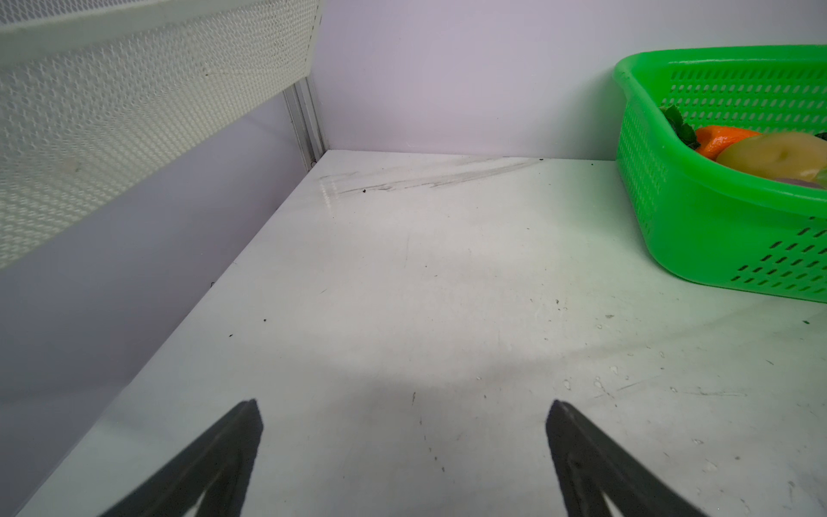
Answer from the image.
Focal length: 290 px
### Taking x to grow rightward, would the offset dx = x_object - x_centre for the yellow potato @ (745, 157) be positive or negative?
Positive.

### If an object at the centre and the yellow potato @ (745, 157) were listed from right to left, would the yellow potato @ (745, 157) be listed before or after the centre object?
Before.

